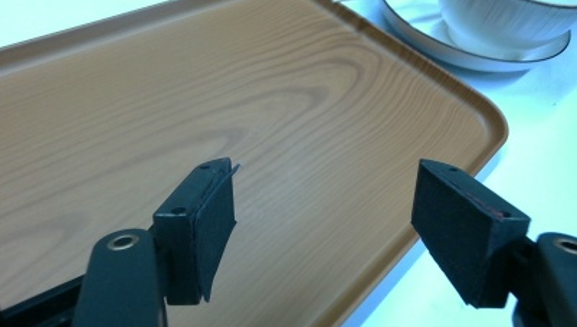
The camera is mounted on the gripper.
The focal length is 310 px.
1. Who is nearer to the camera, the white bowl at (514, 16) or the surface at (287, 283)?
surface at (287, 283)
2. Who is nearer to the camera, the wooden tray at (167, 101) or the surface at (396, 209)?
surface at (396, 209)
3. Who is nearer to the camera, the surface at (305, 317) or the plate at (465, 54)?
surface at (305, 317)
